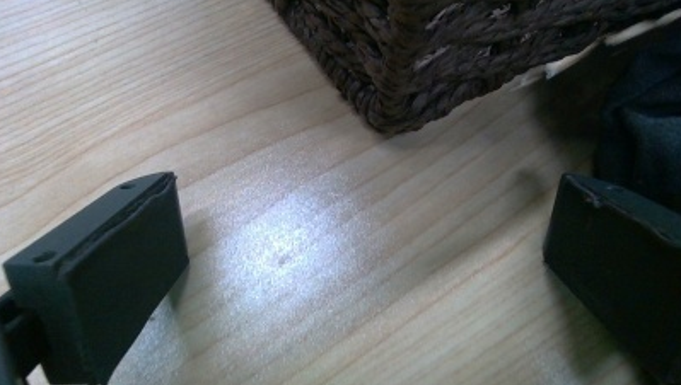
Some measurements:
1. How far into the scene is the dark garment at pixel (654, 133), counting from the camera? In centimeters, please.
7.5 centimeters.
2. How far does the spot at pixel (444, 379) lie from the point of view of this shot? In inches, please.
3.4 inches.
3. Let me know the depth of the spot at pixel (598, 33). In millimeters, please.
98 millimeters.
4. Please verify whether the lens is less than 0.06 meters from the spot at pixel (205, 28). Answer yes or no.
No.
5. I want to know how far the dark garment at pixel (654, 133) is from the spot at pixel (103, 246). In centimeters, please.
10.6 centimeters.
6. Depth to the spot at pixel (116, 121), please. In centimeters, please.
11.2 centimeters.
